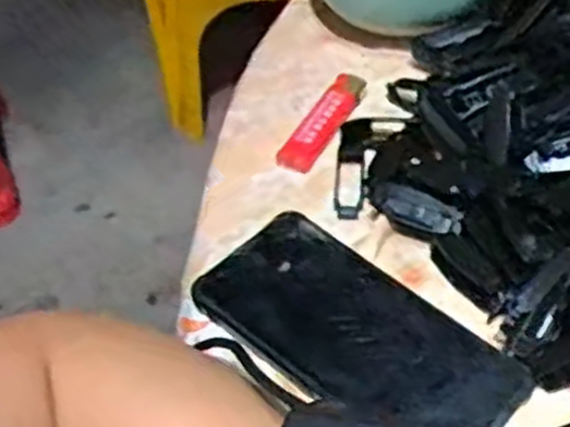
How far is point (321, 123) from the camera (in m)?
0.481
